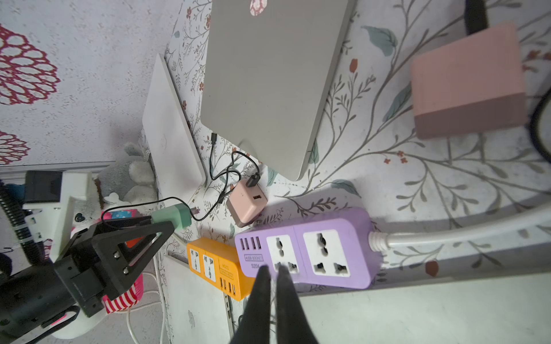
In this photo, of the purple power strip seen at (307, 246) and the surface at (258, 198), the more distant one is the surface at (258, 198).
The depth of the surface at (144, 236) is 0.27m.
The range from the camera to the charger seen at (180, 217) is 0.27m.
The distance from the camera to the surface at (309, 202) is 0.20m.
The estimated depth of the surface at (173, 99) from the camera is 0.38m.
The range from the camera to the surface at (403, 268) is 0.15m.
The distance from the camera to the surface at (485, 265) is 0.12m.
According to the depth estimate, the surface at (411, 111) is 0.13m from the camera.
